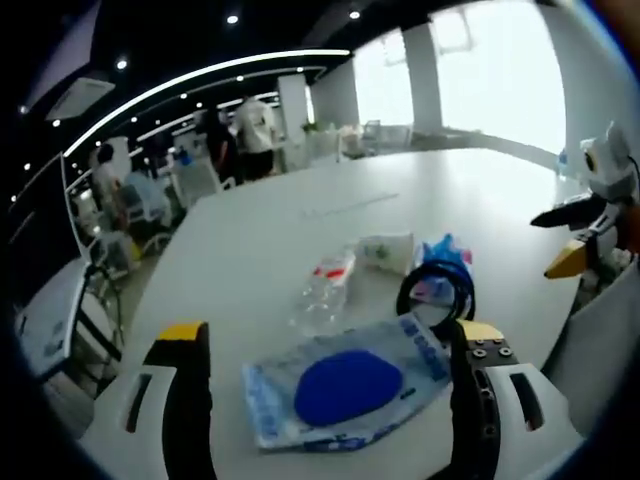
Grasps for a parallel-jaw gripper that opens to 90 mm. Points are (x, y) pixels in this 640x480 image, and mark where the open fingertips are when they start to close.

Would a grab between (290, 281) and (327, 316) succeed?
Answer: No

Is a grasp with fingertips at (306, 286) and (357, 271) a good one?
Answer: Yes

